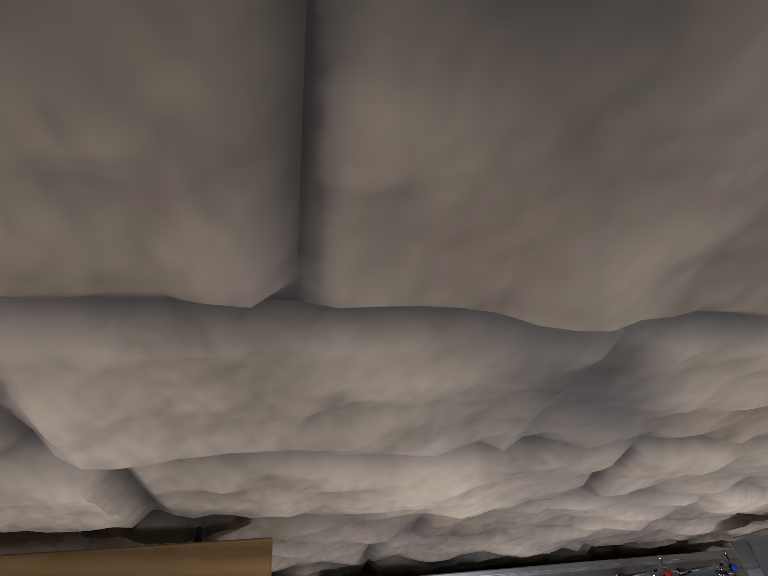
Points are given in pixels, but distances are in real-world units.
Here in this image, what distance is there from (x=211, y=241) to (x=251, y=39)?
9.7 cm

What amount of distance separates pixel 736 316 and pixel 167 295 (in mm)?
415

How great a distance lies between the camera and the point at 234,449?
434mm

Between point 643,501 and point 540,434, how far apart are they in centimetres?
43.7

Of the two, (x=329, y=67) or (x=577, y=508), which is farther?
(x=577, y=508)

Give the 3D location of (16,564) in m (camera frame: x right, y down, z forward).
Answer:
(-0.441, 0.332, 0.568)

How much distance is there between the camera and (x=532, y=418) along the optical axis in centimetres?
47.8

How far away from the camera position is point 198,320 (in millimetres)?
298

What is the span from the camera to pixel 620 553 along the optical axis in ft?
4.421

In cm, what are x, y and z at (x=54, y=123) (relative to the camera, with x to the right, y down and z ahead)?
(-12.1, -6.0, 17.4)

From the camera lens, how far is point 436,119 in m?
0.191

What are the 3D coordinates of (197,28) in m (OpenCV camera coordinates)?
(-0.063, -0.087, 0.159)

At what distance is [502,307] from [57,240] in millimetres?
240

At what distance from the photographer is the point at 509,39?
6.95 inches

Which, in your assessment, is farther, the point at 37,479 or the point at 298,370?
the point at 37,479

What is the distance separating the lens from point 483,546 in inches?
41.00

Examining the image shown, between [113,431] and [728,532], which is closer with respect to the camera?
[113,431]

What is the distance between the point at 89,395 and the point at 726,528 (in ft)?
4.731

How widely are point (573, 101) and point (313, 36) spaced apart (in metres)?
0.107

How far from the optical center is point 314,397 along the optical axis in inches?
14.50

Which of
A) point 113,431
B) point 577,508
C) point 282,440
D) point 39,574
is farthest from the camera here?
point 577,508

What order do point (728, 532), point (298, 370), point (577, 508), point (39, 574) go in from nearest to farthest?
1. point (298, 370)
2. point (39, 574)
3. point (577, 508)
4. point (728, 532)

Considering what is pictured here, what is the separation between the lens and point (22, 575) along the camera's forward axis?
562 millimetres
